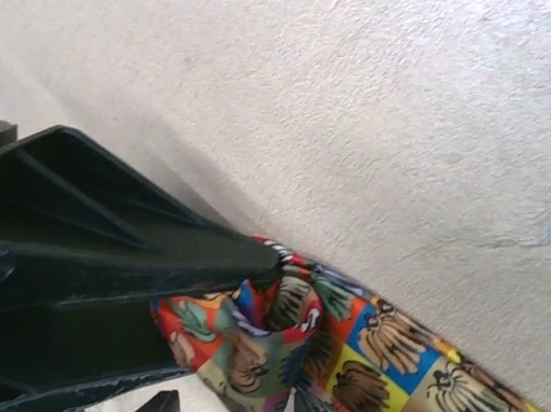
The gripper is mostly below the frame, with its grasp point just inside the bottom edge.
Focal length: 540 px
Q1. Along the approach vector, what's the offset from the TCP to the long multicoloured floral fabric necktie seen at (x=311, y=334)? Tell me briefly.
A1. 0.4 inches along the approach axis.

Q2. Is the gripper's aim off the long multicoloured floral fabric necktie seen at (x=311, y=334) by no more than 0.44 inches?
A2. No.

